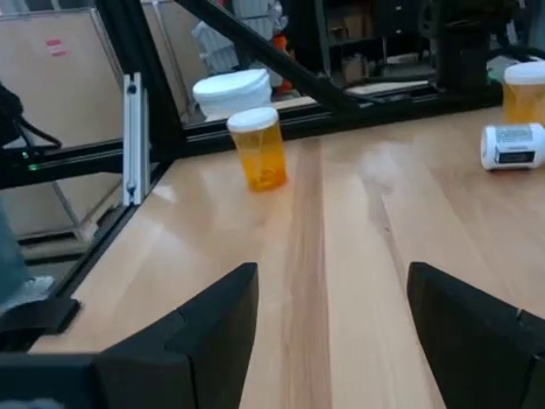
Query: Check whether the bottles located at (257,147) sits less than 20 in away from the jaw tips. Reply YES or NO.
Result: YES
